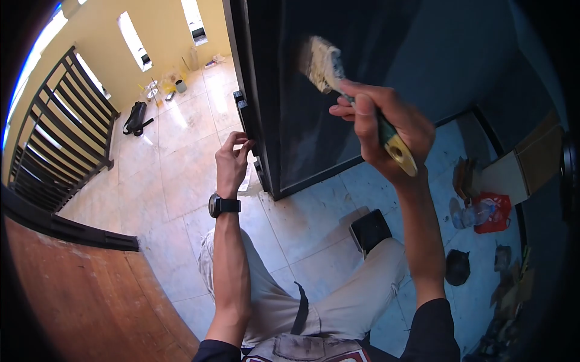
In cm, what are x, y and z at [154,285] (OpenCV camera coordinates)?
(-62.8, 49.7, 59.3)

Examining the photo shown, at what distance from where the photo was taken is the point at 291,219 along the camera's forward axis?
80.8 centimetres

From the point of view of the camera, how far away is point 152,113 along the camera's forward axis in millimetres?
1030

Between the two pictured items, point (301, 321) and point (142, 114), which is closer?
point (301, 321)

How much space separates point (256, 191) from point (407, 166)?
76.7 cm

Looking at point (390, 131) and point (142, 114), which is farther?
point (142, 114)

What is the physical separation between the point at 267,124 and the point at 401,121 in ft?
0.823

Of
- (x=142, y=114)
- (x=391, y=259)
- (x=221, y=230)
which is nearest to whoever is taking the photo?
(x=221, y=230)

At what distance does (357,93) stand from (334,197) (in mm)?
743

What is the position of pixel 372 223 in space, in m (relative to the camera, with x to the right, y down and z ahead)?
(0.378, 0.198, 0.767)

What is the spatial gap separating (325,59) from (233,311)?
406mm

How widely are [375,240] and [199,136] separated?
109.0cm

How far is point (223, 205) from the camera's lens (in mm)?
341

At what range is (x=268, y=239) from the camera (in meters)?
0.779

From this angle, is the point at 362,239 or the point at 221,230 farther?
the point at 362,239

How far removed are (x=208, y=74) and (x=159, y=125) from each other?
0.542m

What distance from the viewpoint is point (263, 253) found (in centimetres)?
76.1

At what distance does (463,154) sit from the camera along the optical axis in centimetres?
96.1

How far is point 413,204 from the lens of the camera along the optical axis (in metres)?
0.198

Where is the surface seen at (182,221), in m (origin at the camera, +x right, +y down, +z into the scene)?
(-0.516, 0.205, 0.785)

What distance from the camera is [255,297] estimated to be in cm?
36.1

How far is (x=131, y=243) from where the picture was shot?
0.621 meters

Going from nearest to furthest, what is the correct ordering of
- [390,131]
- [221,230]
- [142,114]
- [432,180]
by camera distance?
[390,131] < [221,230] < [432,180] < [142,114]
